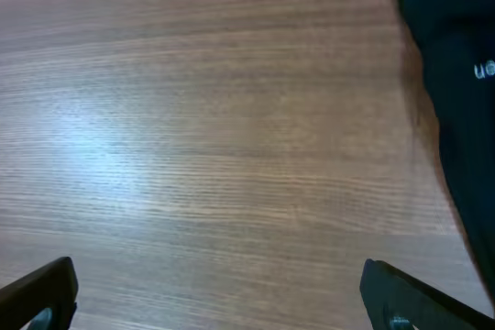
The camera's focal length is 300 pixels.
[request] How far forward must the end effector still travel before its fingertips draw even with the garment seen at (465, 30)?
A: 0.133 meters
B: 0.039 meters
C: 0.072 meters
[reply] A: 0.133 meters
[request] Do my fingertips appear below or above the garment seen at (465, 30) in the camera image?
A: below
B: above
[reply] A: below
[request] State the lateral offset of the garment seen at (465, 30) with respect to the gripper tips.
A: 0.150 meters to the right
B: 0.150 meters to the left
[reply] A: 0.150 meters to the right
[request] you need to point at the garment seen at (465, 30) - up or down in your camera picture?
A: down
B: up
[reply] B: up
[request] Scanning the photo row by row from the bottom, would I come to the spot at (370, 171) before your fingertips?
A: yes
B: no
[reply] B: no
